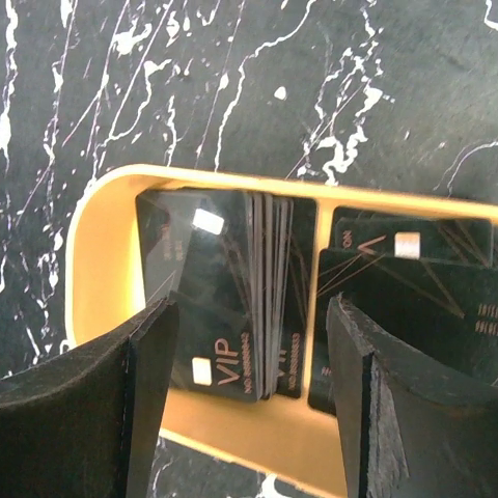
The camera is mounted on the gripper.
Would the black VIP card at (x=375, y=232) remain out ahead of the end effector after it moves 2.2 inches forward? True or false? False
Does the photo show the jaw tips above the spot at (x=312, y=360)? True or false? True
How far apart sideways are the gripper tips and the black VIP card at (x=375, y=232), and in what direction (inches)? 1.8 inches to the right
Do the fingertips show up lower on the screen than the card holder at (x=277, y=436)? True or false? False
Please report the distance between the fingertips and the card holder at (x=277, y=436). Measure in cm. 6.1 centimetres
